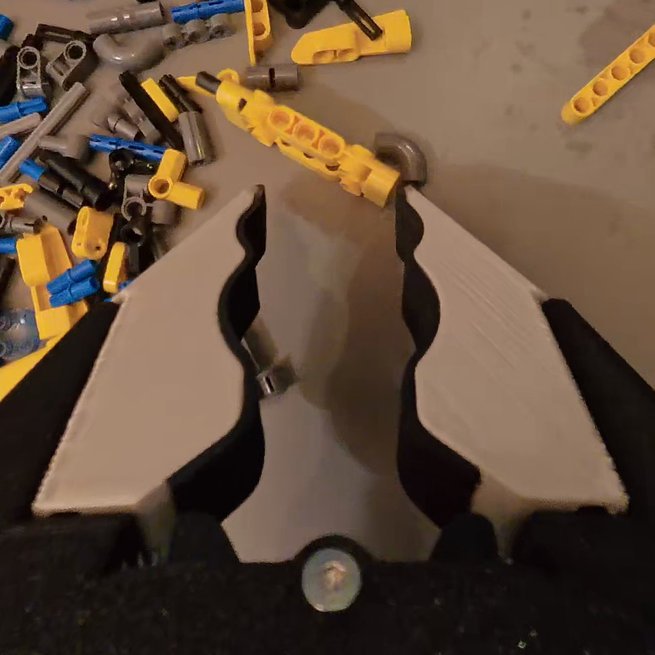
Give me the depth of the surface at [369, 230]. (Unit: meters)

The surface at [369, 230] appears at a camera distance of 0.161 m.

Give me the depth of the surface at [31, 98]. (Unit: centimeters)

In camera coordinates, the surface at [31, 98] has a depth of 16.0 cm.

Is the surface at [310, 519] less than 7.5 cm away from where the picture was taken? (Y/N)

N

